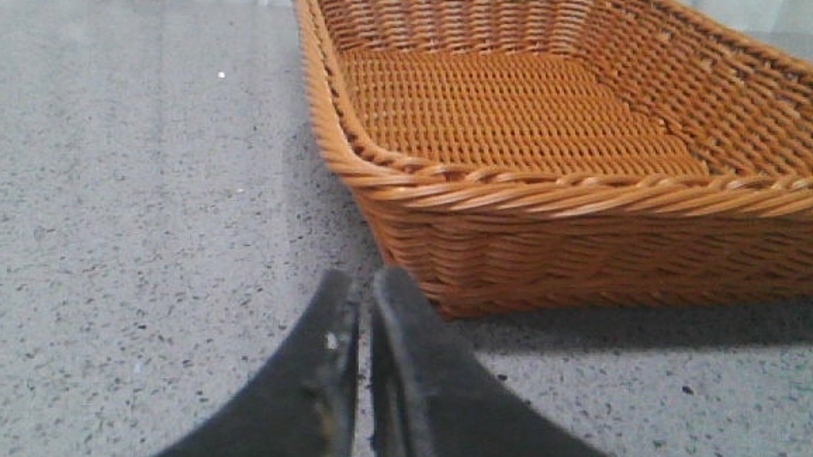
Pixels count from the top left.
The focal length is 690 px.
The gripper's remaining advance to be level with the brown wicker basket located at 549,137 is 252 millimeters.
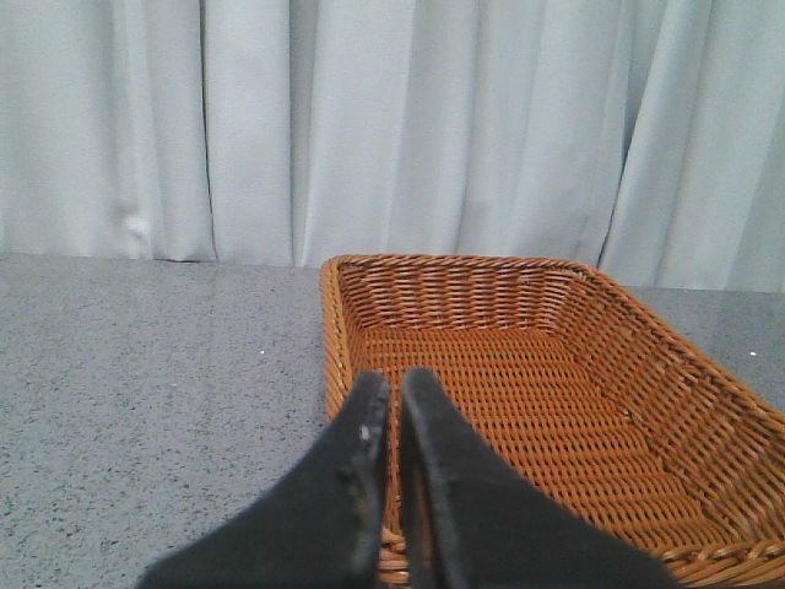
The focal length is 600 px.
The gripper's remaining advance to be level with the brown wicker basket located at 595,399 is 271 millimeters.
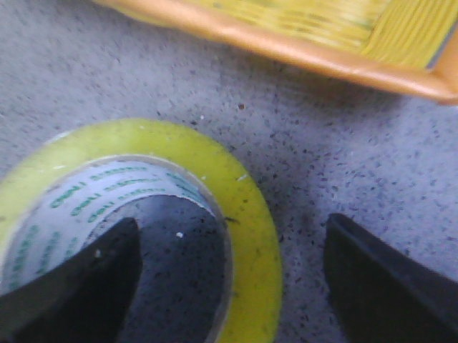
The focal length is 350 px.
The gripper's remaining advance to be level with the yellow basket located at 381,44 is 72 millimeters.
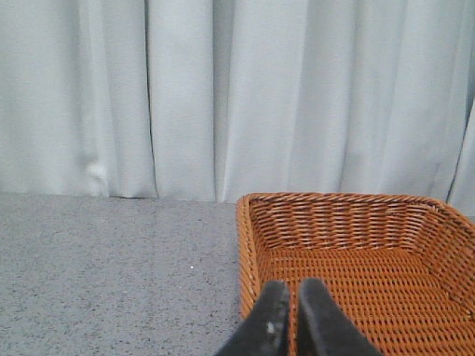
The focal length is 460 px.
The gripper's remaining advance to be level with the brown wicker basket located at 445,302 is 271 millimeters.
